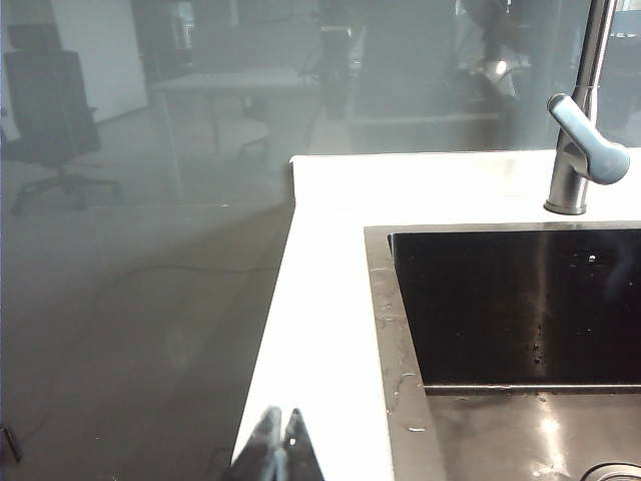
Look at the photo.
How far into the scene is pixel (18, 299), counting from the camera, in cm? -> I'd estimate 69.6 cm.
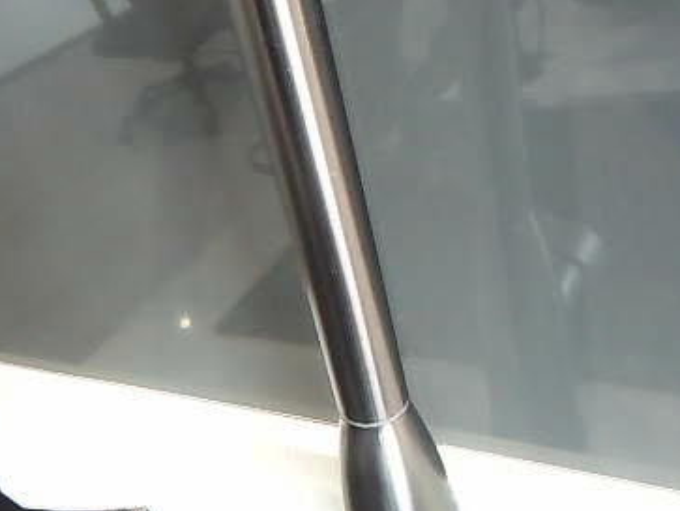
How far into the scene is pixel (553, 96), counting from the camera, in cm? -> I'd estimate 27.5 cm.
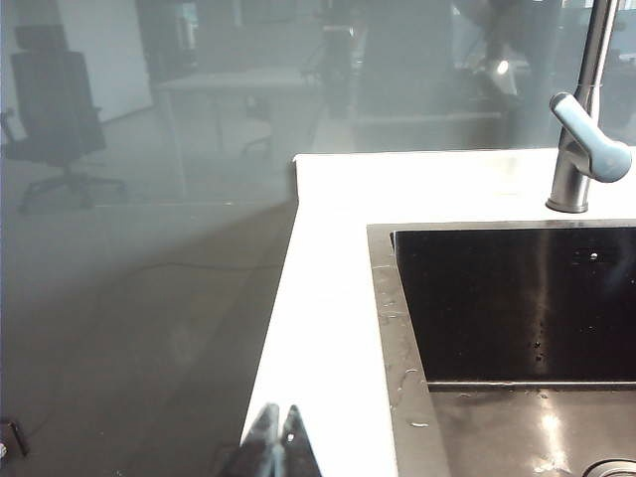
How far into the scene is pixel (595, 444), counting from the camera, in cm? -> I'd estimate 46.0 cm.
